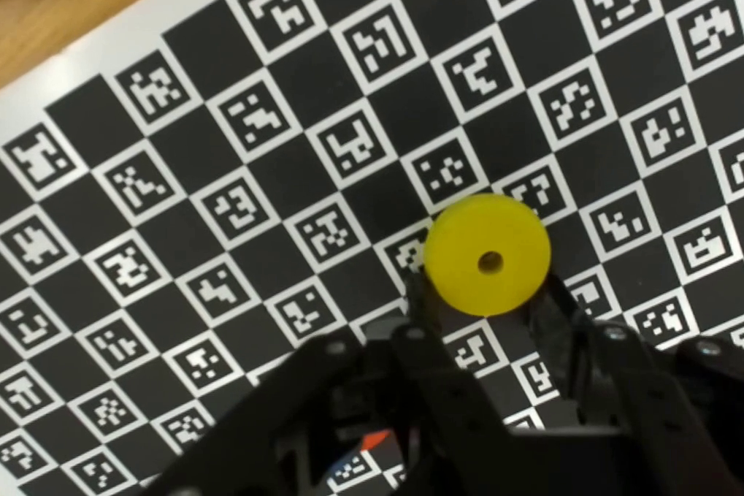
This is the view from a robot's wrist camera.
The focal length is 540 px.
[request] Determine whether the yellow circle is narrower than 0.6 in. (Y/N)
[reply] N
